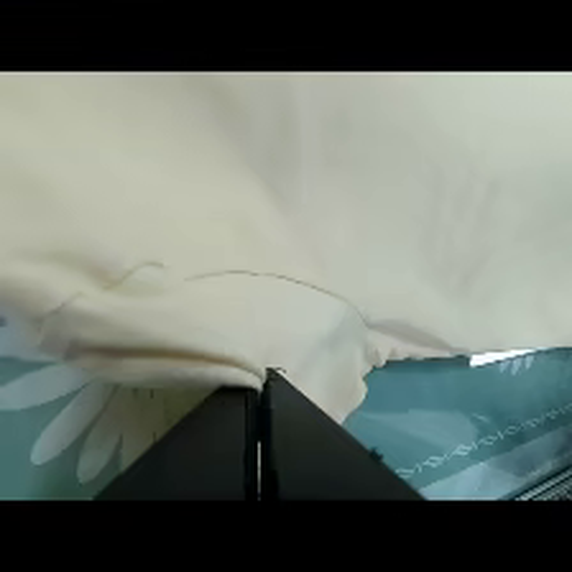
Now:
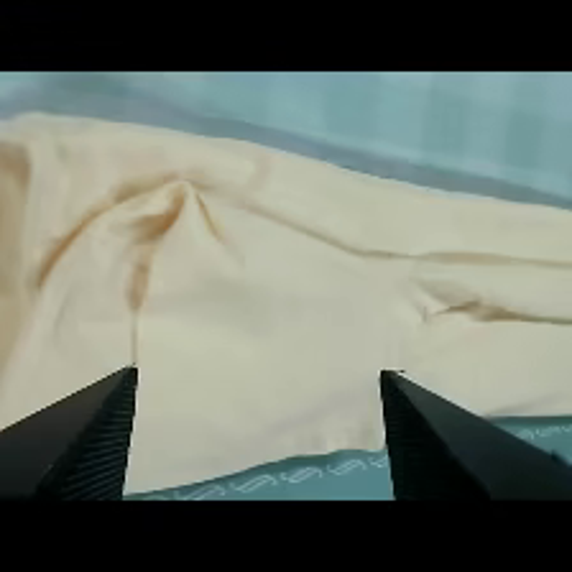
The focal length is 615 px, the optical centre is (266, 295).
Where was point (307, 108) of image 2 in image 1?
out of view
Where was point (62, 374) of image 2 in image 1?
out of view
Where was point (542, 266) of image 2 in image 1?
out of view
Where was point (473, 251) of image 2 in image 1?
out of view
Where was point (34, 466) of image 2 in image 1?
on the gripper
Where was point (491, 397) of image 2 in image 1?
out of view
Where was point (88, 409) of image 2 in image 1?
on the gripper
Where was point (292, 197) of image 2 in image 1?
out of view
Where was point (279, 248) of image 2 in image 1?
out of view
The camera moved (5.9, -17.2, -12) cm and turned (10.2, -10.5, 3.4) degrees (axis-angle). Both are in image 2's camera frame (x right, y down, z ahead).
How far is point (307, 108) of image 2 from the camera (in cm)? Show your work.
Same point in image 1: out of view, so can't triangulate
Depth ≈ 35.3 cm
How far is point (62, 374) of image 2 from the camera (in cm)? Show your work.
Same point in image 1: out of view, so can't triangulate
Depth ≈ 29.8 cm
